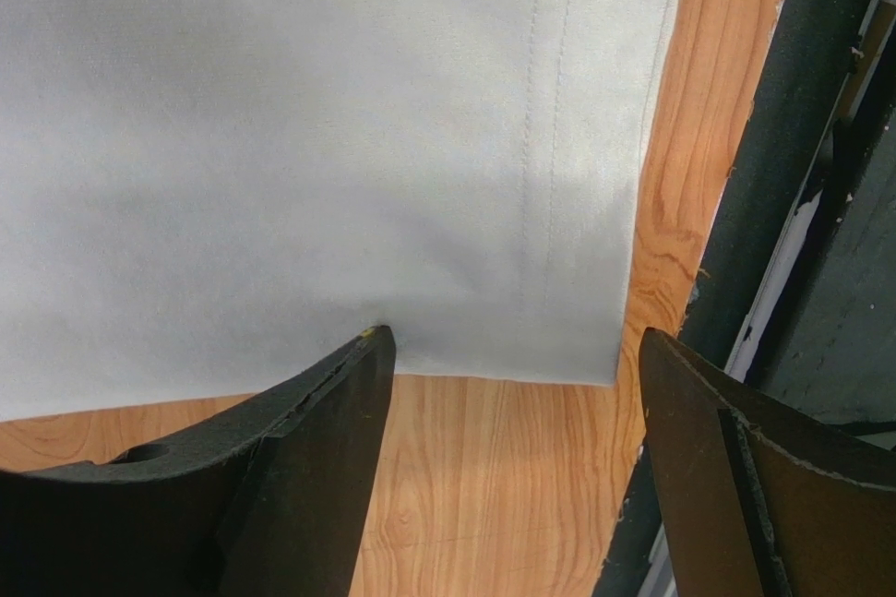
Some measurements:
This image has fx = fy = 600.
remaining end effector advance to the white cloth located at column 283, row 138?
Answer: 1.5 cm
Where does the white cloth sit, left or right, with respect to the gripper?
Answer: Left
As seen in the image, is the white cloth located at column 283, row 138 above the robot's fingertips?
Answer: Yes
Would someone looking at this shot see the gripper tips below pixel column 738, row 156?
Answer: Yes
